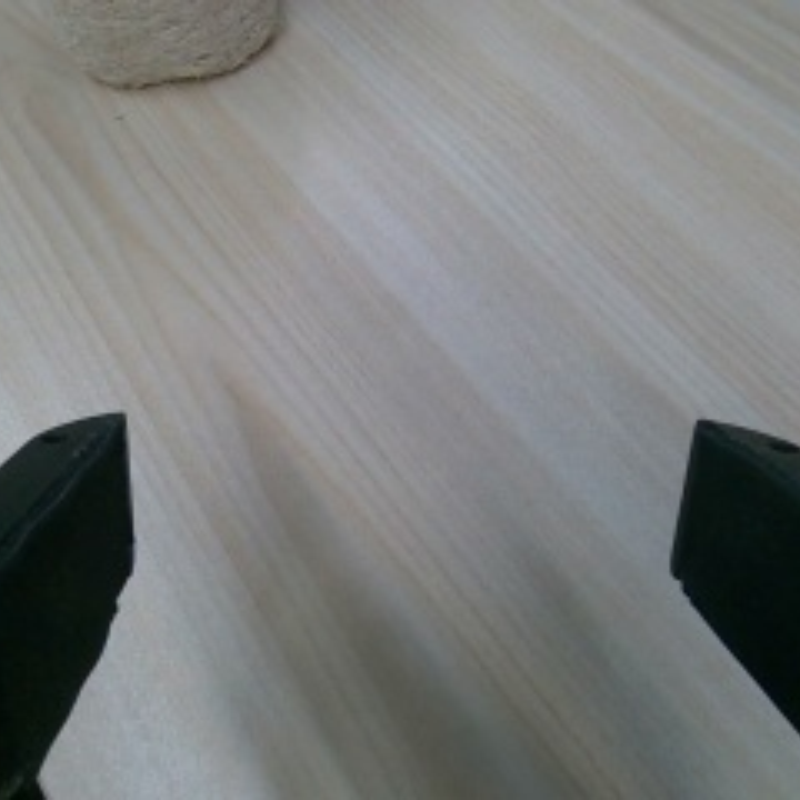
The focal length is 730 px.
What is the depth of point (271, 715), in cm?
12.6
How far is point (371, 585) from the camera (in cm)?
13.2
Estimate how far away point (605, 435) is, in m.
0.138
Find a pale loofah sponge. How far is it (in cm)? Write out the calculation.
Location: (145, 41)
Edge pixels: (65, 43), (265, 43)
Size in the image = 265 − 65 = 200 px
Physical size ≈ 4.8 cm
Depth = focal length × physical size ÷ size in the image = 730 × 4.8 ÷ 200 = 17.5 cm
